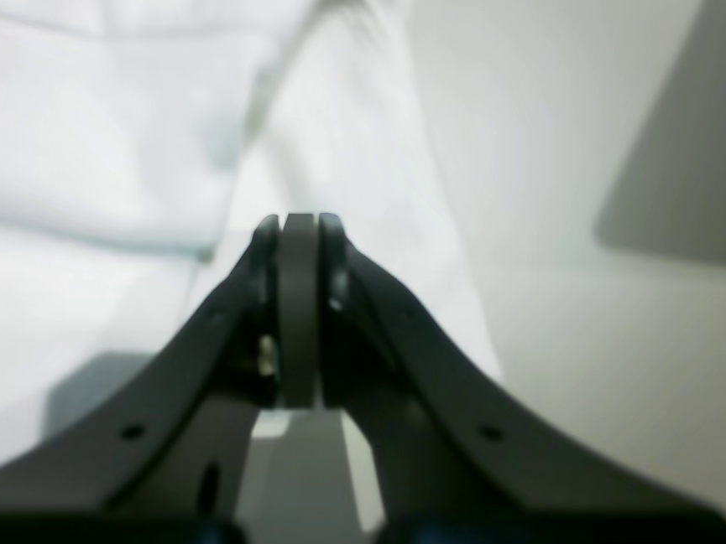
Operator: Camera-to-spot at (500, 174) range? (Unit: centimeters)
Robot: approx. 16.4 cm
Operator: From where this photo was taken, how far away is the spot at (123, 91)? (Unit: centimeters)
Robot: approx. 11.2 cm
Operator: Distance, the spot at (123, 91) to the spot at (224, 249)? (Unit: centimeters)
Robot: approx. 4.6 cm
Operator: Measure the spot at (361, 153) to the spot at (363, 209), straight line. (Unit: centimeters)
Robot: approx. 1.7 cm
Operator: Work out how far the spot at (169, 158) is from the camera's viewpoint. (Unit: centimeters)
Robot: approx. 11.6 cm
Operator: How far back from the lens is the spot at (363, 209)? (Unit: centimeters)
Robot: approx. 14.0 cm
